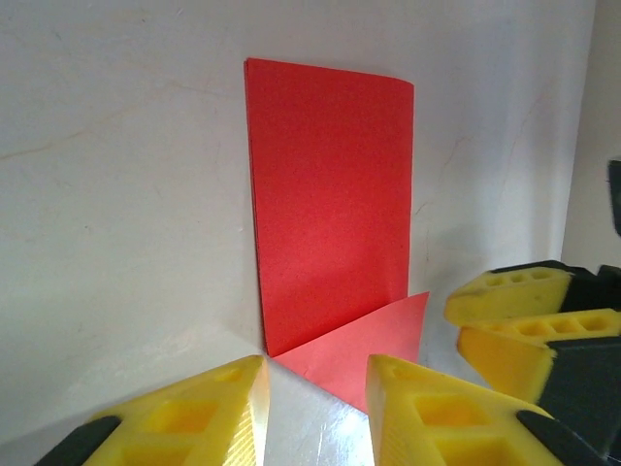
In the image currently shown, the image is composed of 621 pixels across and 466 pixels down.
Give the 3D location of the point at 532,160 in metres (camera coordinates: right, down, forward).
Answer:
(0.219, -0.071, 0.374)

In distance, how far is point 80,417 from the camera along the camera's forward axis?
0.096m

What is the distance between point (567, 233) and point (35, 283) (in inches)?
28.12

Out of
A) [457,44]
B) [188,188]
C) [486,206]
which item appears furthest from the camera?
[486,206]

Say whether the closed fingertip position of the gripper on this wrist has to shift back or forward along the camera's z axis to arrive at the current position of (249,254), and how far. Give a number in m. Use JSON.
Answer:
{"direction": "forward", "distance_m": 0.036}

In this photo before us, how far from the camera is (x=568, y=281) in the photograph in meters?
0.192

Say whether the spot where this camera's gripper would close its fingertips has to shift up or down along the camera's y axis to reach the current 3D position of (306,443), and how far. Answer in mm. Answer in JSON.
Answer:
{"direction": "down", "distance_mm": 58}

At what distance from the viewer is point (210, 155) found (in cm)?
11.3

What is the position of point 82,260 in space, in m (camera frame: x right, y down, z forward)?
(-0.055, 0.007, 0.091)

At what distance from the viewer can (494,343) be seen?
162 millimetres

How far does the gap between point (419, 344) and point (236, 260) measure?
16.0 cm

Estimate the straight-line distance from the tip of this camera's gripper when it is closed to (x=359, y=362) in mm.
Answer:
103

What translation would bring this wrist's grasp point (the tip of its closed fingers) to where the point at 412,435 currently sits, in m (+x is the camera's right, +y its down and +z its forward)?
(0.014, -0.004, -0.036)

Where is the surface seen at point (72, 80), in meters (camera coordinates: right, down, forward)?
(-0.054, -0.034, 0.085)

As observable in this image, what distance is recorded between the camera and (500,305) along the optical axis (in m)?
0.201

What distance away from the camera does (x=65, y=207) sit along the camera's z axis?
0.286ft

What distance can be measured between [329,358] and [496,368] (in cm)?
7.2

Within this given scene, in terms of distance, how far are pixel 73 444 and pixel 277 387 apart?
0.099m

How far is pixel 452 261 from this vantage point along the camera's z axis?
0.854 ft

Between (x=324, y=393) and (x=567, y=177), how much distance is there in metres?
0.513

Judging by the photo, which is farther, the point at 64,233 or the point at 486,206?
the point at 486,206

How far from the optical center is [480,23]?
0.241m

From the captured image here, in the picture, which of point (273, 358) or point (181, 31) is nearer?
point (181, 31)

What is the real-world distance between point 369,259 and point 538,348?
0.077 m

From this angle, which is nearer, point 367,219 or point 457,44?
point 367,219

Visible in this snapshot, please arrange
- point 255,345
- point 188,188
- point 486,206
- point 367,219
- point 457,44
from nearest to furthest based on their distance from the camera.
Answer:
point 188,188 < point 255,345 < point 367,219 < point 457,44 < point 486,206

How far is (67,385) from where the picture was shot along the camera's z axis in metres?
0.093
